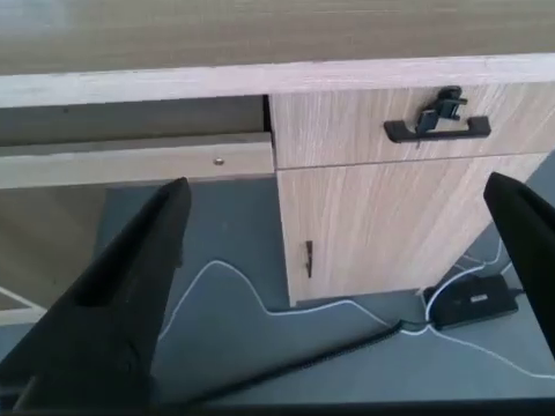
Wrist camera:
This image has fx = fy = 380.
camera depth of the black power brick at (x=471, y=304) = 93 cm
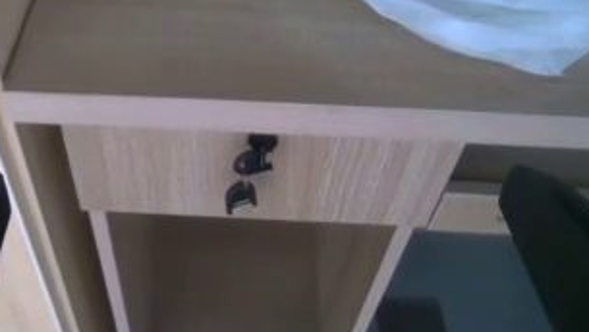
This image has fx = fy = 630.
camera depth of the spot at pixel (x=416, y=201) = 53 cm
